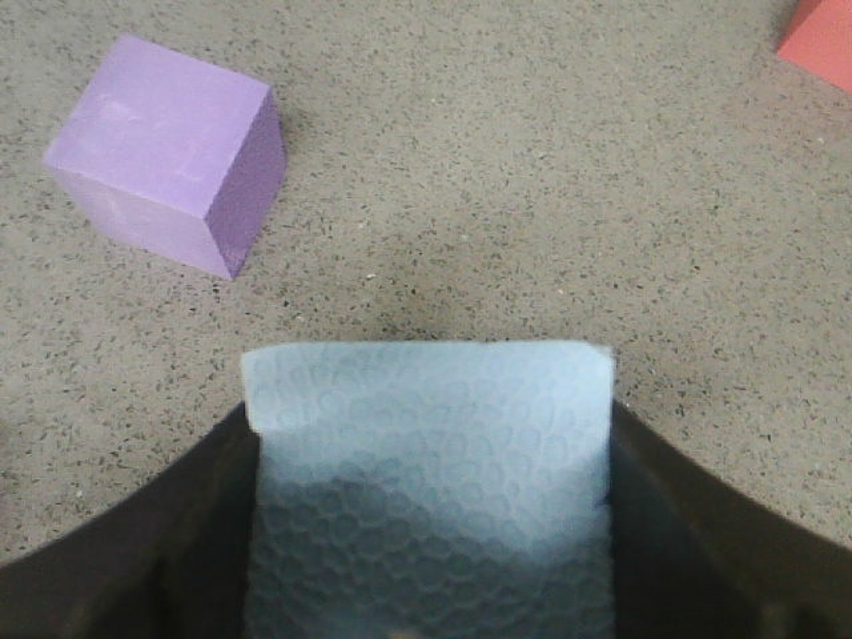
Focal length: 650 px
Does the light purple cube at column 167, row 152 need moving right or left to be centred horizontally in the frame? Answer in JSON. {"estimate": "right"}
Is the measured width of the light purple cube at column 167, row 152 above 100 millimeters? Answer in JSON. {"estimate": false}
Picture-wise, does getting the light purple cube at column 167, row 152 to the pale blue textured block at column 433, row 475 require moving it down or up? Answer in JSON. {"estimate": "down"}
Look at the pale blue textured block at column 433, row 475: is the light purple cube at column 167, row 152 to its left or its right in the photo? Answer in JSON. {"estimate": "left"}
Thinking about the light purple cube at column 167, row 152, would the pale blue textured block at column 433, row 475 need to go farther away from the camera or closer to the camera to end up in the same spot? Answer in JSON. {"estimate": "farther"}
